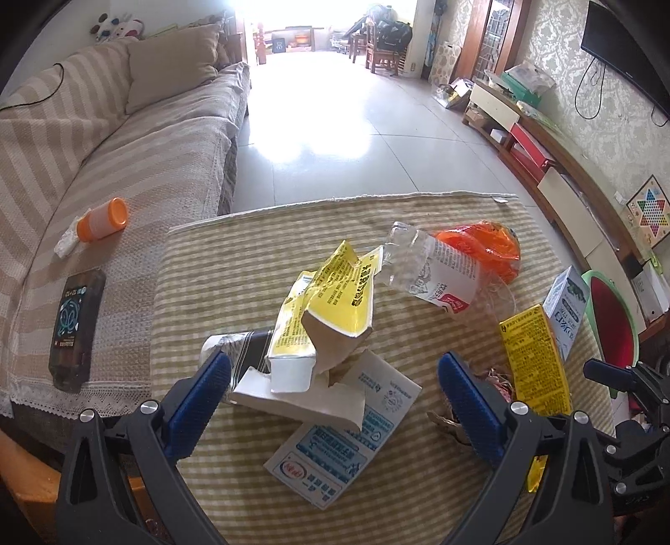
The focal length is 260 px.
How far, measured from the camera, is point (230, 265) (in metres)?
0.247

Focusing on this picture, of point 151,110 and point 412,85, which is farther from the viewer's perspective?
point 412,85

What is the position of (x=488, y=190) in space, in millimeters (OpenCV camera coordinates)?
(774, -469, 1084)

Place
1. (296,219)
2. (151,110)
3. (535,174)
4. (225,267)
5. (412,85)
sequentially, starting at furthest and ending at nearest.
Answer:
(412,85), (535,174), (151,110), (296,219), (225,267)

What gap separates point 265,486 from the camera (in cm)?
14.9

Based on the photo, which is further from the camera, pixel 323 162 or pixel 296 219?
pixel 323 162

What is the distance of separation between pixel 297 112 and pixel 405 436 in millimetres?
1720

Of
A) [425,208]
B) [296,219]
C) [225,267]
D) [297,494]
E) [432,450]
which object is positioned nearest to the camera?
[297,494]

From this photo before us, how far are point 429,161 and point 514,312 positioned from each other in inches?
46.56

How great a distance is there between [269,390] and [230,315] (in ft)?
0.378

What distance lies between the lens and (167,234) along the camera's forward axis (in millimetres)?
263

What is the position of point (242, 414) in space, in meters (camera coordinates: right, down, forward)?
(-0.075, 0.106, 0.178)

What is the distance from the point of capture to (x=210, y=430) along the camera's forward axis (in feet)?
0.547

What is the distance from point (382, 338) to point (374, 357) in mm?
49

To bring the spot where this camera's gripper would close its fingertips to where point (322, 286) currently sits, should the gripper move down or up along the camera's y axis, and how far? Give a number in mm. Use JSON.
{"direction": "up", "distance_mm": 32}

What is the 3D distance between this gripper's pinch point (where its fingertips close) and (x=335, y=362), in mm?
8

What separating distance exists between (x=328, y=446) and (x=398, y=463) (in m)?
0.073

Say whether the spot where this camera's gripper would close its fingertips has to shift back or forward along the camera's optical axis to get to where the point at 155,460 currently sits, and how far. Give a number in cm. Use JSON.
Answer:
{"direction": "back", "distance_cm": 9.0}

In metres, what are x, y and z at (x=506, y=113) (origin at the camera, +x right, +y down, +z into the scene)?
(1.043, -1.032, 1.060)

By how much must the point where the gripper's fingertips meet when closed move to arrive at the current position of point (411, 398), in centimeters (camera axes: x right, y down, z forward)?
(5.3, 4.5, 2.9)

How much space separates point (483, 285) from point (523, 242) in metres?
0.181

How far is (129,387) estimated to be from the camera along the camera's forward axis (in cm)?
21.7

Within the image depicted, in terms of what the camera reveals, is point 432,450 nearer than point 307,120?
Yes

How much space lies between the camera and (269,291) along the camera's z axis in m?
0.236

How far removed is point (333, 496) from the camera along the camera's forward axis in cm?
12.3

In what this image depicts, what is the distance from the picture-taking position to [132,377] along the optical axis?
0.736 feet

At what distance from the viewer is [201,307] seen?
0.221 meters
